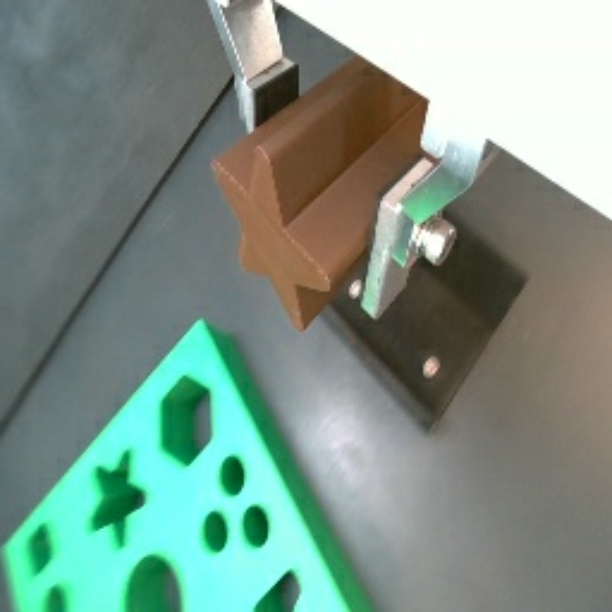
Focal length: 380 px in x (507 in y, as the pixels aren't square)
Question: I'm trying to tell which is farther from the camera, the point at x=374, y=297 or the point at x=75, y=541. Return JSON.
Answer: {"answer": "point at x=75, y=541"}

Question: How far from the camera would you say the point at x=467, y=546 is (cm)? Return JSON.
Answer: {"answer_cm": 26.4}

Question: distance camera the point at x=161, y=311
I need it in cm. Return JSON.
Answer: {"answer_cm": 38.0}

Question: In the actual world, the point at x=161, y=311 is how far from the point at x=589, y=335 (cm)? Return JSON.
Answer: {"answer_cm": 36.7}

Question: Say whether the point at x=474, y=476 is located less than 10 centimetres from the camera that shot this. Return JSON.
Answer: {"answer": false}

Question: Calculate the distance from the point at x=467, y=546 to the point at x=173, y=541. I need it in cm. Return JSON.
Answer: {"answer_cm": 21.3}

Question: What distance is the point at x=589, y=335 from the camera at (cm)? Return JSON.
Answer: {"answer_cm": 26.7}

